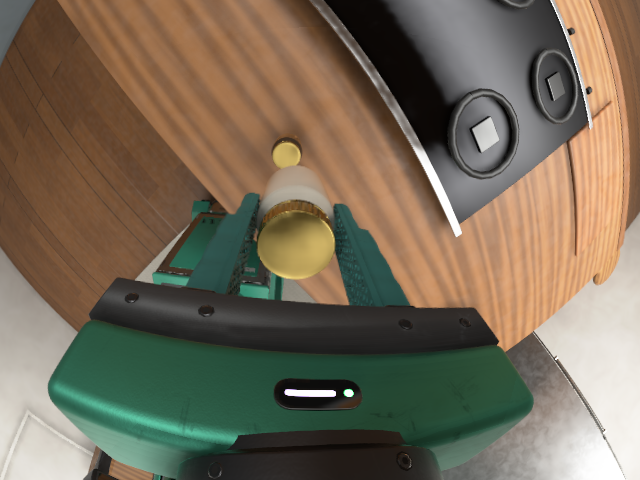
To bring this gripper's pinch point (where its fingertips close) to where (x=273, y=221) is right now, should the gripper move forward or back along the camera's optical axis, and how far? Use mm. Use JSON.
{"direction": "back", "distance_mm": 56}

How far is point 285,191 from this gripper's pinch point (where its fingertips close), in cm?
3.5

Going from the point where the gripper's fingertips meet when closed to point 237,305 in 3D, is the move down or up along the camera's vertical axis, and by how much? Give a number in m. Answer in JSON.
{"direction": "down", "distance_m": 0.040}

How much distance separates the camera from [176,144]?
1.515 ft

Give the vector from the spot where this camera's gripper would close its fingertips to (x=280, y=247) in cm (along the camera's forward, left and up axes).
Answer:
(-4.8, 0.5, -2.5)

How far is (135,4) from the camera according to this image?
30.1 cm

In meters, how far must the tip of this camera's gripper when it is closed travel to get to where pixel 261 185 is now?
0.342

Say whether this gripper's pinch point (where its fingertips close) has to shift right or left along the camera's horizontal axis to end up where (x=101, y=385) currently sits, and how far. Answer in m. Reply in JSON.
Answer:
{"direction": "left", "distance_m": 0.028}

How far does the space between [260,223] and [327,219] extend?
4.2 cm

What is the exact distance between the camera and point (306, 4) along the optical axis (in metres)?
0.359

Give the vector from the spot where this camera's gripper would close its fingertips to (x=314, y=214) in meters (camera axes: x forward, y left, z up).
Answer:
(-0.055, -0.016, -0.007)

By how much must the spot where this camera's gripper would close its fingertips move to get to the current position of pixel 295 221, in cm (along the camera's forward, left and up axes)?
(-5.5, -0.5, -1.1)

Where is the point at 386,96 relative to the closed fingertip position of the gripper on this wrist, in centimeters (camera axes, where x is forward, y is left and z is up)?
(21.3, -13.5, 23.0)

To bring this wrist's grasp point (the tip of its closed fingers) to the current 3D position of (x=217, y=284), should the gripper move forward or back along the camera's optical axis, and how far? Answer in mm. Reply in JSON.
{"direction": "back", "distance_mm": 111}

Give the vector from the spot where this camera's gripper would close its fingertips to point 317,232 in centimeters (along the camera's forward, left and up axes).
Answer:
(-5.0, -1.7, -1.7)

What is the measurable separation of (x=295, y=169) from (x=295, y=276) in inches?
3.70

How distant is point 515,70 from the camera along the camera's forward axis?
0.398 m

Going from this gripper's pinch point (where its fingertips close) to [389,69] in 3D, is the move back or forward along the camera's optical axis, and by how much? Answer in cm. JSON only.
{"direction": "forward", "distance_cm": 19.7}

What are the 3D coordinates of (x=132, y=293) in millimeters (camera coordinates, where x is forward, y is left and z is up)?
(66, 56, -16)

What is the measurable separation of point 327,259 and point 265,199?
0.058 m
